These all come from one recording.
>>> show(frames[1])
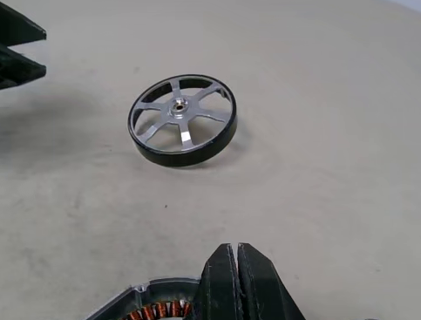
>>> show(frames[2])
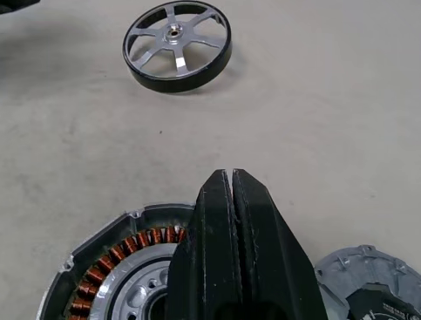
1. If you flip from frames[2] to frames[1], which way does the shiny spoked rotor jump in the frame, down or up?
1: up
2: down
2: down
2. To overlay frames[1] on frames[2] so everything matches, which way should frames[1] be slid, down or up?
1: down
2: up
2: up
